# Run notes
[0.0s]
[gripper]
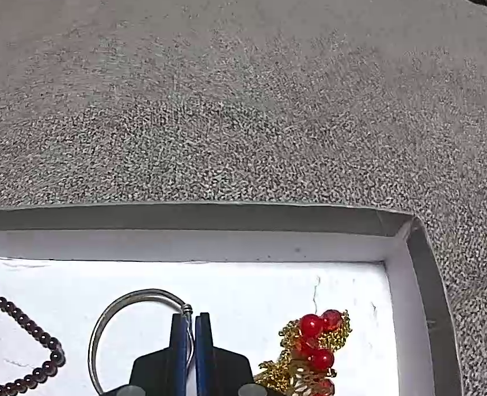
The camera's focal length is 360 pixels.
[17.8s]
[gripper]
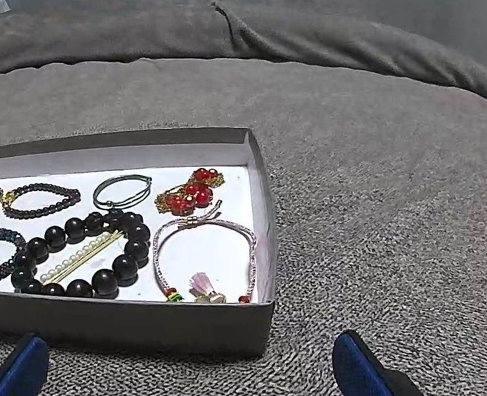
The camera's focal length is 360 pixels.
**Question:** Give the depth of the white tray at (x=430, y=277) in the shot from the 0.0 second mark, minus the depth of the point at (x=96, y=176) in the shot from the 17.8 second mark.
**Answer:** -0.186 meters

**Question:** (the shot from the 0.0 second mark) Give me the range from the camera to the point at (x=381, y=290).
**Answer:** 0.140 meters

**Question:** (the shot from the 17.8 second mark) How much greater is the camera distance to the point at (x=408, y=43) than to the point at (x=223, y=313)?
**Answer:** 0.584 meters

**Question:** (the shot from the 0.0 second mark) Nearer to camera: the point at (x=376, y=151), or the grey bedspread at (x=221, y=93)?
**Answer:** the point at (x=376, y=151)

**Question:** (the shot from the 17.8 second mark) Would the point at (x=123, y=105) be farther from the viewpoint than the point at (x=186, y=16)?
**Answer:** nope

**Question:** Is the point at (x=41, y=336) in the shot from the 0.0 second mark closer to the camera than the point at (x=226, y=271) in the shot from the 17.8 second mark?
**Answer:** yep

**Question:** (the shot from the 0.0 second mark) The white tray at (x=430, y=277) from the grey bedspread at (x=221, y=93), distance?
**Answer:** 0.176 meters

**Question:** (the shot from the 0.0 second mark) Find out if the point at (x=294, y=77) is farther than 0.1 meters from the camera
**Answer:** yep

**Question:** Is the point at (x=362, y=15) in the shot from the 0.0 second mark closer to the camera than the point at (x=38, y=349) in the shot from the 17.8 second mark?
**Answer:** nope

